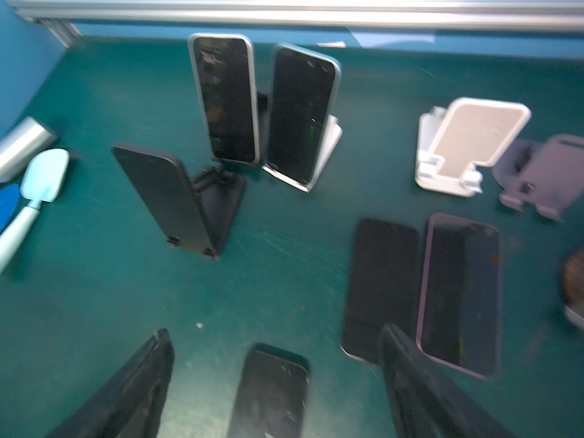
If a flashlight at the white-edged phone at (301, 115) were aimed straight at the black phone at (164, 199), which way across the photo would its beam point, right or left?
left

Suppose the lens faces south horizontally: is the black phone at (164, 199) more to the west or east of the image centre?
east

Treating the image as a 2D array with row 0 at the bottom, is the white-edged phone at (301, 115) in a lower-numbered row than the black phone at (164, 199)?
no

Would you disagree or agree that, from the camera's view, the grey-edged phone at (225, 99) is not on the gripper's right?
agree

